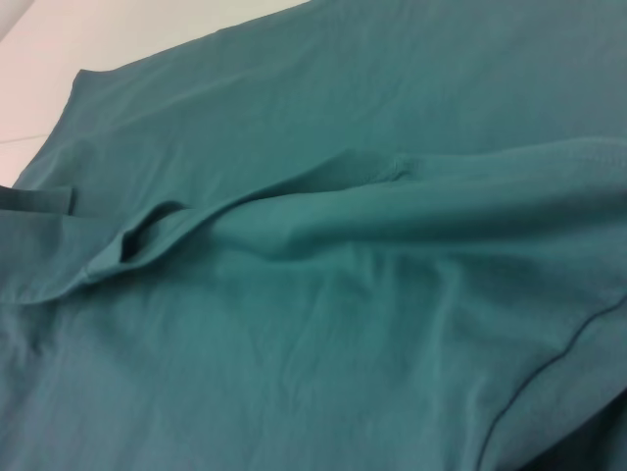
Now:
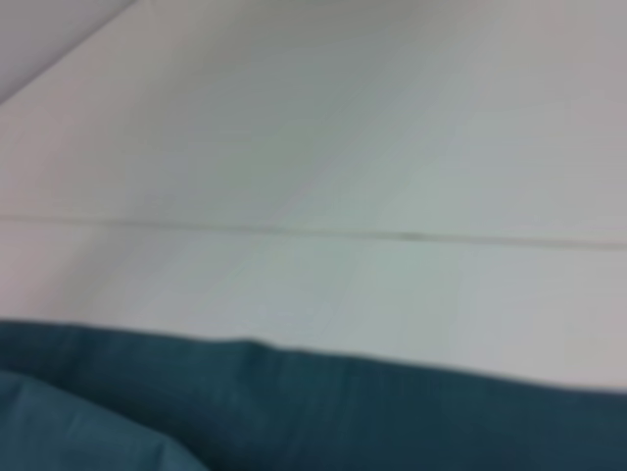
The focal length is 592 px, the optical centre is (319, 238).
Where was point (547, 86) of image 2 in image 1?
out of view
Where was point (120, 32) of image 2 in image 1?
out of view
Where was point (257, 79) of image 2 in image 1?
out of view
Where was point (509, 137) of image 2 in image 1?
out of view
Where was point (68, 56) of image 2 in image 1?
out of view
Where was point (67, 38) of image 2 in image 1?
out of view
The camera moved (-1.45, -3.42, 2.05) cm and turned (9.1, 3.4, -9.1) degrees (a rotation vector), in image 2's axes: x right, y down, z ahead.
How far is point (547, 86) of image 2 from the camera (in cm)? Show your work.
In image 1: out of view, so can't triangulate
Depth by eye ~ 47.2 cm
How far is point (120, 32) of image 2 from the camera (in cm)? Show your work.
In image 1: out of view, so can't triangulate
Depth by eye ~ 99.7 cm
